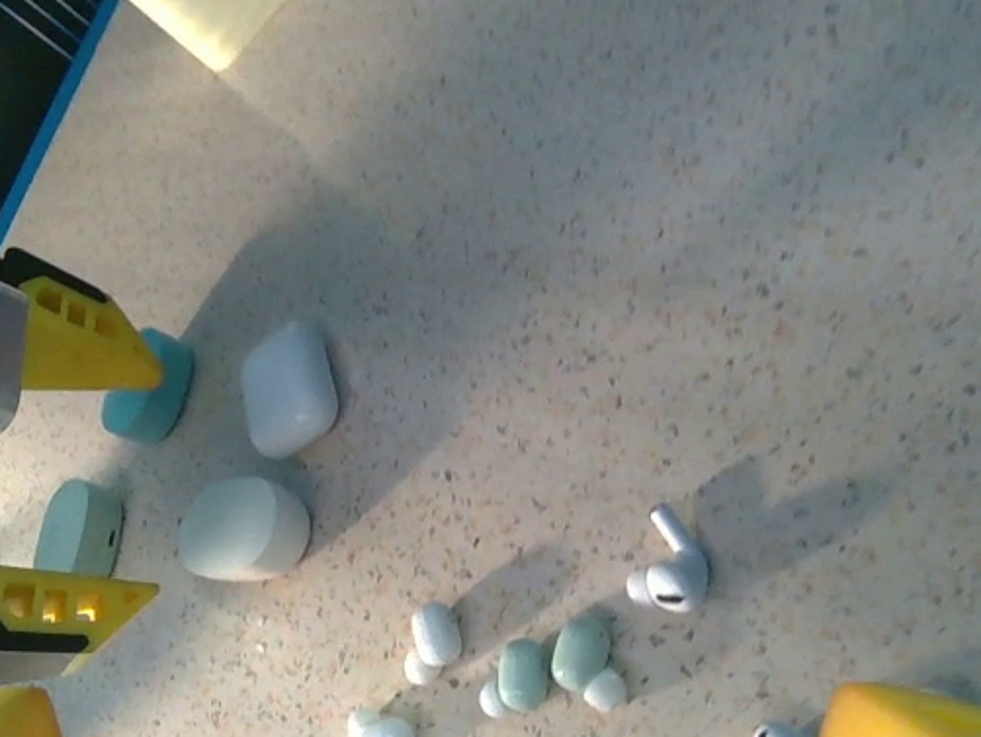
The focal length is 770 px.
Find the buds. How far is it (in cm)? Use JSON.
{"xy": [585, 648], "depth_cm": 22.3}
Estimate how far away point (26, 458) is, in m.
0.482
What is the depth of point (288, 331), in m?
0.342
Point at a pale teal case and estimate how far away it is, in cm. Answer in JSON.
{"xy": [81, 530], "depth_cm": 37.4}
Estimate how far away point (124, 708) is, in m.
0.350
